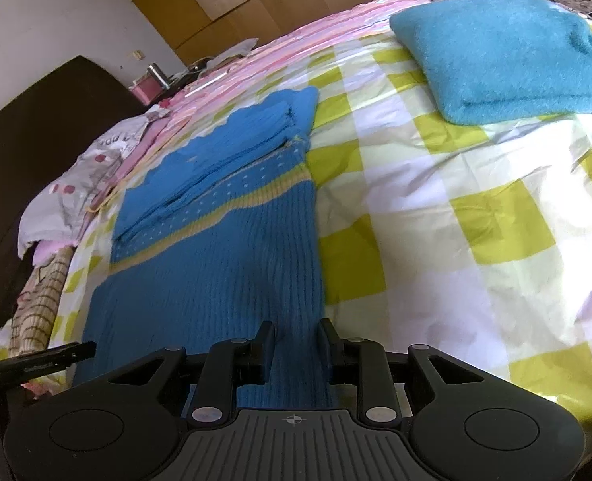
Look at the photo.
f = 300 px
which of the point at (452, 179) and the point at (353, 326) does the camera see from farther away Answer: point at (452, 179)
which of the folded teal sweater at (505, 49) and the point at (316, 380) does the camera see from farther away Answer: folded teal sweater at (505, 49)
which of the point at (451, 191) and the point at (224, 231) does the camera see from farther away Answer: point at (224, 231)
which of the point at (290, 14) and the point at (376, 161) does the camera see from farther away Answer: point at (290, 14)
Calculate the distance from the point at (376, 161) to the point at (353, 326). In metres, please. No need to be exact. Answer: 0.14
